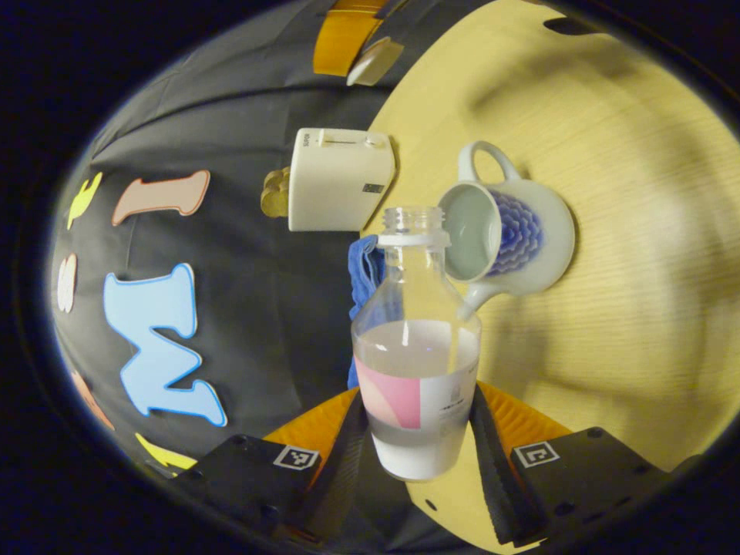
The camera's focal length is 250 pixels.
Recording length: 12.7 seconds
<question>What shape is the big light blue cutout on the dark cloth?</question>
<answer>It is shaped like a letter, looking like an M or a W depending on which way up you read it.</answer>
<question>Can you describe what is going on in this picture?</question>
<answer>A gripper with black and orange fingers is holding a clear plastic bottle over a light wooden table. A white vessel with a blue pattern stands on the table, and a cream toaster and a blue cloth are nearby. Colourful letter-shaped cutouts lie against a dark cloth on the left.</answer>
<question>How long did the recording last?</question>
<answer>The recording lasted 12.7 seconds.</answer>
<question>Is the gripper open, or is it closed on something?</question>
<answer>It is closed around a bottle.</answer>
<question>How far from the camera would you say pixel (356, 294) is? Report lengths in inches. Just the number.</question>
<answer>17.9</answer>
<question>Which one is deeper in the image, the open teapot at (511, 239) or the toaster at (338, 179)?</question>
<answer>toaster</answer>
